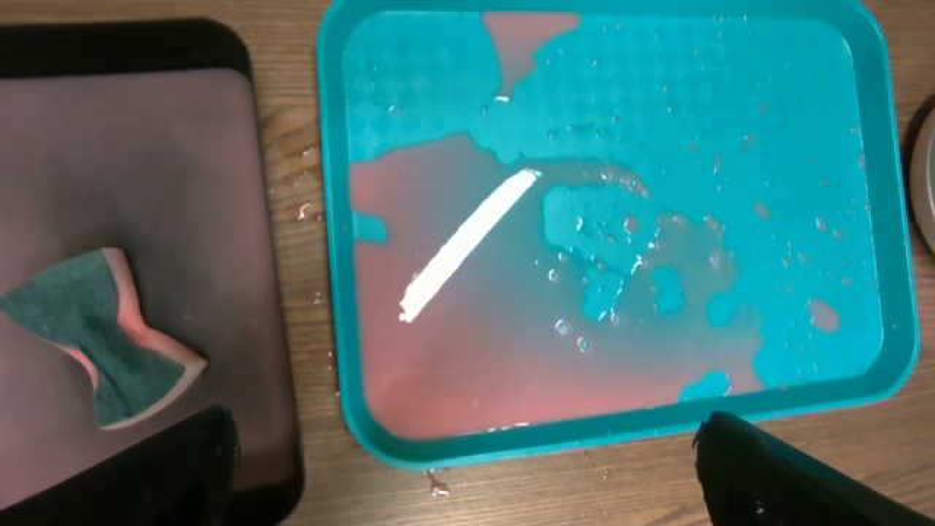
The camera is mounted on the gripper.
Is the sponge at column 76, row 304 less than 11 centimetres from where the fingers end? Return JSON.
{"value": false}
